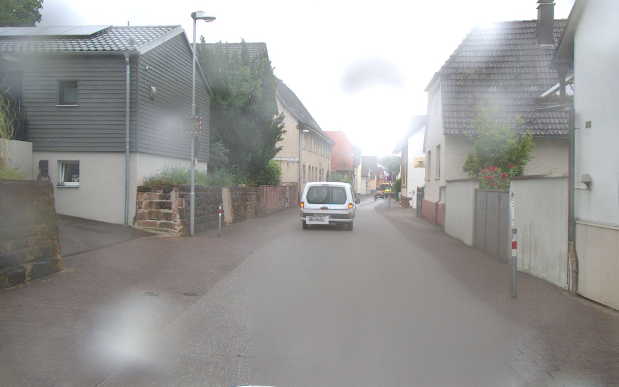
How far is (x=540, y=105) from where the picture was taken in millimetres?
9008

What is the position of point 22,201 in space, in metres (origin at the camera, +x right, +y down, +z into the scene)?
(-4.30, 0.16, 7.65)

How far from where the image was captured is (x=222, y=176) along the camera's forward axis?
72.7ft

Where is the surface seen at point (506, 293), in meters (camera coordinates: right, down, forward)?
(2.83, 1.45, 7.67)

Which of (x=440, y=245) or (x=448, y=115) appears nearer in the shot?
(x=440, y=245)

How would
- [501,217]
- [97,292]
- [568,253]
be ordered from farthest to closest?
[501,217]
[568,253]
[97,292]

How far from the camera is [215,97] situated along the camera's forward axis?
2411cm

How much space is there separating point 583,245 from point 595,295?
690mm

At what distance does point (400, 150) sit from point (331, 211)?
3343 centimetres

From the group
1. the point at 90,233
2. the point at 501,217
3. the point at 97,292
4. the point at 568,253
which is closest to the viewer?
the point at 97,292

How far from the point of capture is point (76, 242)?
15735mm

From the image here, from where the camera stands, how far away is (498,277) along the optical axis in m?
9.39

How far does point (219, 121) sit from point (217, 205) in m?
6.37

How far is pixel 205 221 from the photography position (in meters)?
17.3

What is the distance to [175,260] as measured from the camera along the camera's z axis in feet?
35.1

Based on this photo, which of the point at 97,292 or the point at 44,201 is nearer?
the point at 97,292

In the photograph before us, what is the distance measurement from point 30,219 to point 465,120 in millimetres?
15660

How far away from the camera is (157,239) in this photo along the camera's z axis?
553 inches

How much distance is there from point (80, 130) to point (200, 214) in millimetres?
4320

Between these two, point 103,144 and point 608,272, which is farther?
point 103,144

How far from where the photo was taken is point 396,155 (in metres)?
50.6

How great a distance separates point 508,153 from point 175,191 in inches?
418

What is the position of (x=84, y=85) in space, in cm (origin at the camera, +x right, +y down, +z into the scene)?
(-692, -301, 1565)
